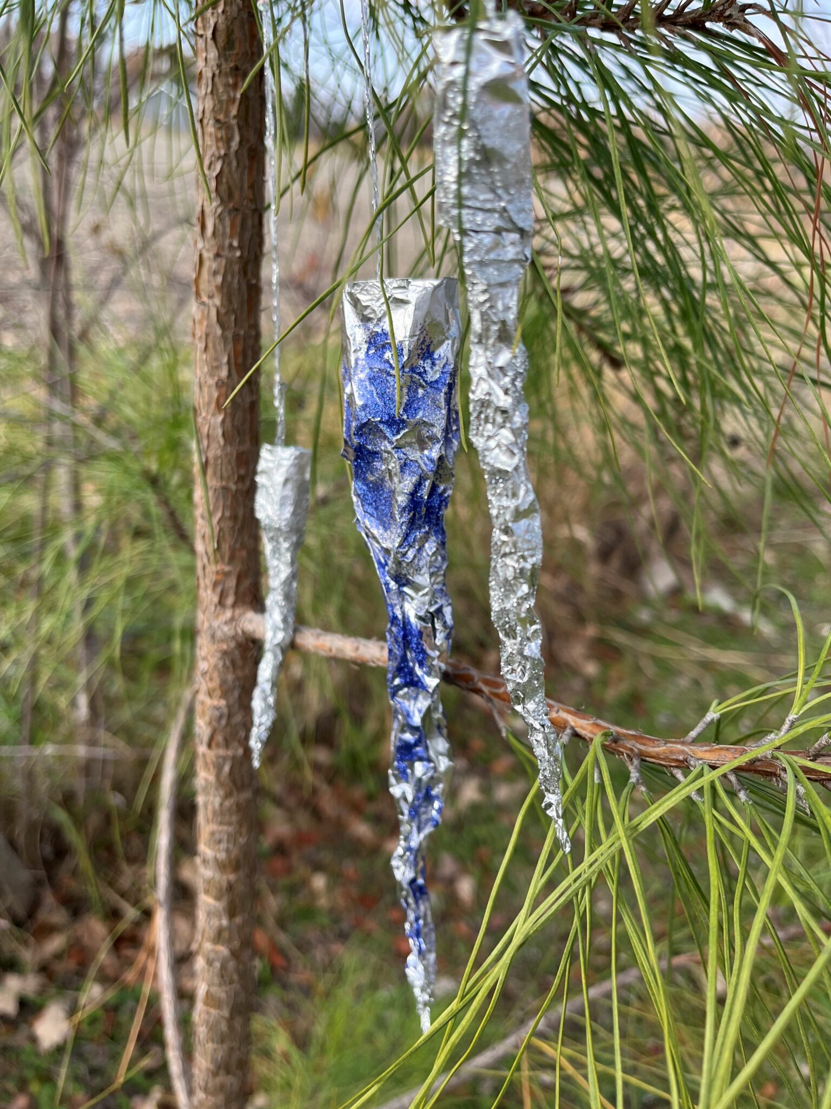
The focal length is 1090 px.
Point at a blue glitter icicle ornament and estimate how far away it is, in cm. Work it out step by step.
Position in the image: (409, 550)
Opposite edges: (398, 284), (426, 1027)
Span in the image = sqrt((426 - 398)^2 + (1027 - 284)^2) = 744 px
Physical span ≈ 18.0 cm
Depth = focal length * physical span / span in the image = 1090 * 18.0 / 744 = 26.4 cm
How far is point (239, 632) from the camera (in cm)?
34.0
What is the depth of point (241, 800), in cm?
36.3
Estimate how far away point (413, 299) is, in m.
0.24
